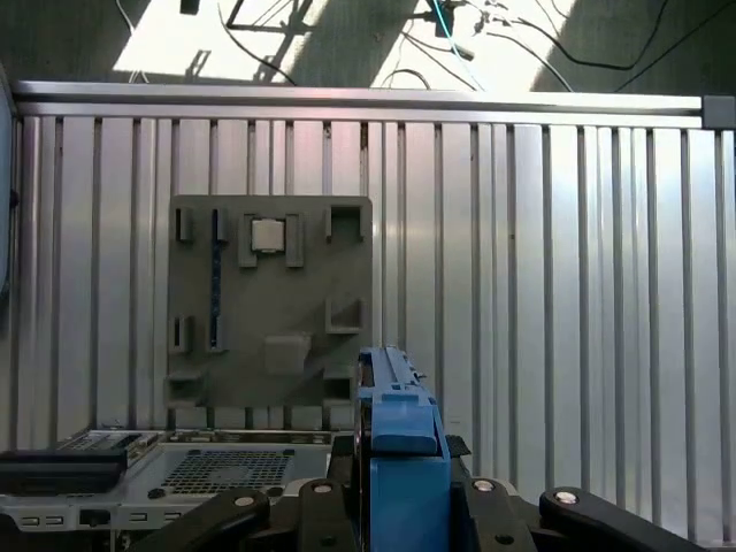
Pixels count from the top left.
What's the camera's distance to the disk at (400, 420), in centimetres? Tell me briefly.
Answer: The disk at (400, 420) sits 12.7 centimetres from the camera.
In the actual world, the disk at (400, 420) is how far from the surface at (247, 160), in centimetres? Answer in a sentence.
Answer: A straight line from the disk at (400, 420) to the surface at (247, 160) would be 41.9 centimetres long.
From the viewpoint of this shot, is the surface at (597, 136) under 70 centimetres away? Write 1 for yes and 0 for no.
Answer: 1
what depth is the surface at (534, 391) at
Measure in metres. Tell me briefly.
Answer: The depth of the surface at (534, 391) is 0.490 metres.
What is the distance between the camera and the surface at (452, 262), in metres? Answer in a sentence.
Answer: The distance between the lens and the surface at (452, 262) is 0.490 metres.
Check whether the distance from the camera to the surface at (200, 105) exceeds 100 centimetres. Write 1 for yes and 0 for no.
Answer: 0
